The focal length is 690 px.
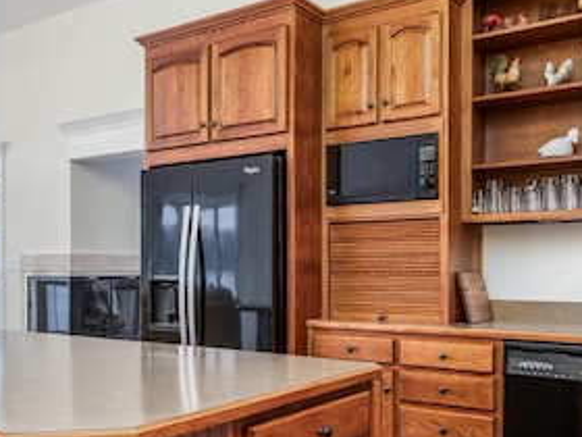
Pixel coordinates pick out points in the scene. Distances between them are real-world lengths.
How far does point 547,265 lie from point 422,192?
72 centimetres

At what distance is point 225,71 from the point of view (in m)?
3.76

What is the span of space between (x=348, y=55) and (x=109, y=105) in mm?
2123

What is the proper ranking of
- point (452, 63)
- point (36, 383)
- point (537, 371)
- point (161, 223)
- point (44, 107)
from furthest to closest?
point (44, 107) → point (161, 223) → point (452, 63) → point (537, 371) → point (36, 383)

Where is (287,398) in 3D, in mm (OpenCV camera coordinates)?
(-7, 386, 1451)

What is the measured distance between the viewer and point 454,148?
3.28 m

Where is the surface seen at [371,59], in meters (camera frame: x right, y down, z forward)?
(0.39, -0.77, 3.52)

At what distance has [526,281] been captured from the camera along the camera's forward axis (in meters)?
3.42

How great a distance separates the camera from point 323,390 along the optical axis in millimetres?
1584

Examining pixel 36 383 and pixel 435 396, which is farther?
pixel 435 396

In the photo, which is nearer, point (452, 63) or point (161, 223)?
point (452, 63)

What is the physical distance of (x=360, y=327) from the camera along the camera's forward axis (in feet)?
10.6

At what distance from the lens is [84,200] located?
17.3 feet

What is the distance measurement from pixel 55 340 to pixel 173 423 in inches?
59.8

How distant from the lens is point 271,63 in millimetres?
3579

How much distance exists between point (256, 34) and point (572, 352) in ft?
7.07

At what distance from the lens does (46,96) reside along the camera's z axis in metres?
5.45

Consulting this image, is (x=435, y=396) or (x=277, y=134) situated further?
(x=277, y=134)

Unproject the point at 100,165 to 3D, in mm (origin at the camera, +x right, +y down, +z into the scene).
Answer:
(-1468, -397, 5356)

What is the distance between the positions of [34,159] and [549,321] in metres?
4.03

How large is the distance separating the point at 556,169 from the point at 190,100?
1.94m

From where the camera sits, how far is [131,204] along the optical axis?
220 inches

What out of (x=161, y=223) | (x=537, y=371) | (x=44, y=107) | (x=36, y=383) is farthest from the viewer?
(x=44, y=107)
